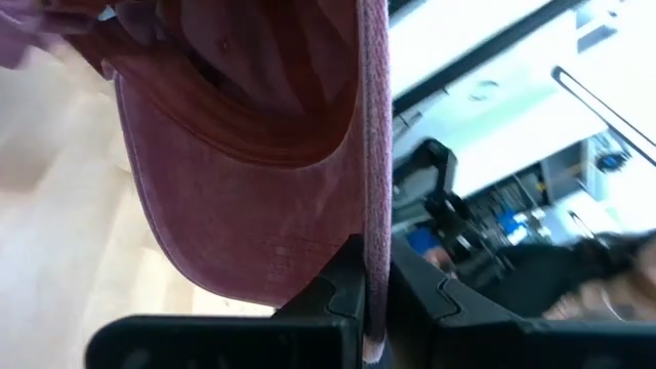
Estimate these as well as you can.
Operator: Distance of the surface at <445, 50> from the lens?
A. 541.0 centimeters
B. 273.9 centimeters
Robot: B. 273.9 centimeters
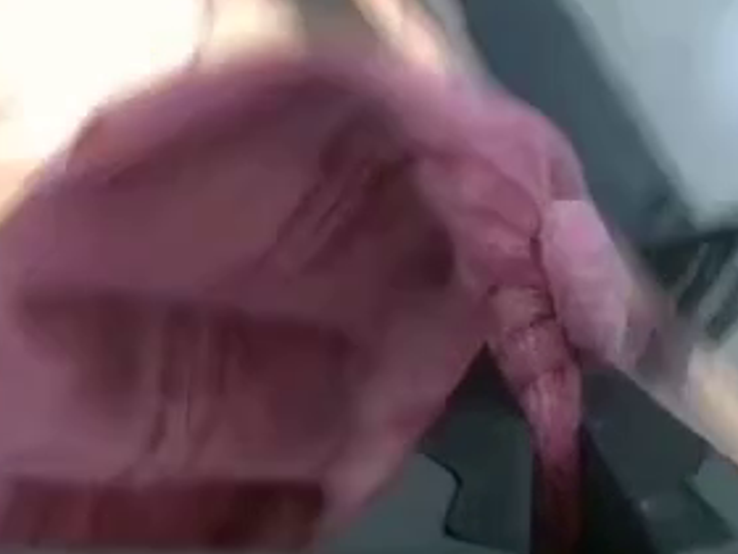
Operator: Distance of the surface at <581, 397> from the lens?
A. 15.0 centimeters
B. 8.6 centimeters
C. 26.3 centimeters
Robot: B. 8.6 centimeters
